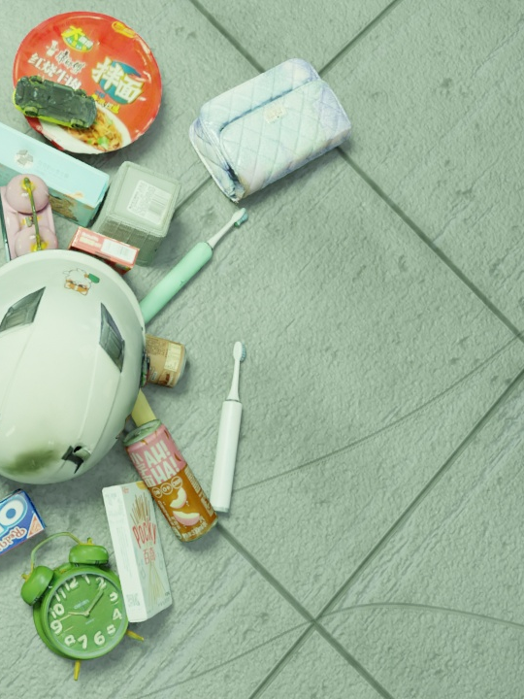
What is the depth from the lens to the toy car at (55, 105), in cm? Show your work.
Opposite edges: (14, 91), (97, 114)
Real size across the line of sight ≈ 10.5 cm
Size in the image = sqrt((97 - 14)^2 + (114 - 91)^2) = 86 px
Focal length ≈ 890 px
Depth = focal length * real size / size in the image = 890 * 10.5 / 86 = 108.7 cm
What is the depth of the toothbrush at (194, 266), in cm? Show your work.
Opposite edges: (246, 208), (142, 314)
Real size across the line of sight ≈ 19.5 cm
Size in the image = sqrt((246 - 142)^2 + (314 - 208)^2) = 148 px
Depth = focal length * real size / size in the image = 890 * 19.5 / 148 = 117.3 cm
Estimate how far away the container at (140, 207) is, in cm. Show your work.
Opposite edges: (175, 180), (140, 263)
Real size across the line of sight ≈ 11.3 cm
Size in the image = sqrt((175 - 140)^2 + (263 - 180)^2) = 90 px
Depth = focal length * real size / size in the image = 890 * 11.3 / 90 = 111.7 cm
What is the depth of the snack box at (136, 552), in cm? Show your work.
Opposite edges: (125, 483), (150, 618)
Real size across the line of sight ≈ 16.4 cm
Size in the image = sqrt((150 - 125)^2 + (618 - 483)^2) = 137 px
Depth = focal length * real size / size in the image = 890 * 16.4 / 137 = 106.5 cm
